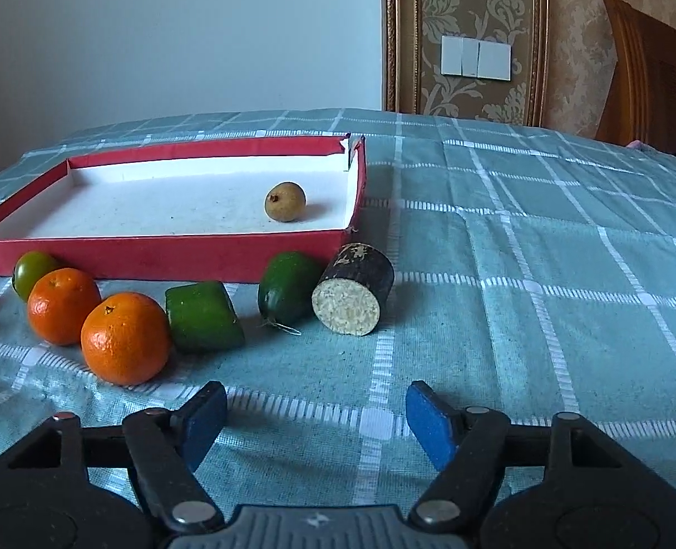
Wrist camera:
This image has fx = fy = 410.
Query: How much further from the camera does point (159,171) appear to be than the red box at (154,256)?
Result: Point (159,171) sits deeper in the scene than the red box at (154,256), by 6.3 inches.
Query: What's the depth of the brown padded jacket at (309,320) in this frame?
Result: I can't tell, because I don't see any brown padded jacket.
Query: Under 75 inches from the camera, point (267,30)? (Y/N)
Result: Y
Query: How far are the teal checked tablecloth at (544,282) and point (592,403) from each other?
Result: The 3D distance between the teal checked tablecloth at (544,282) and point (592,403) comes to 3.9 inches.
Query: What's the camera depth reading for the oranges at (64,305)?
Result: The oranges at (64,305) are at a depth of 7.1 inches.
